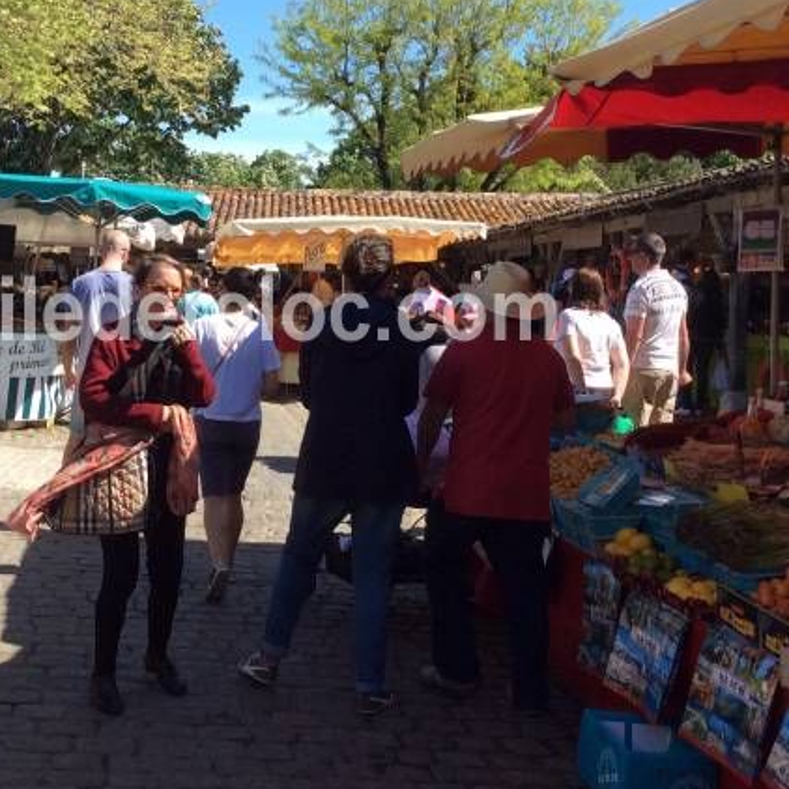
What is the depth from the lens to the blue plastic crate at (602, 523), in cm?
485.2
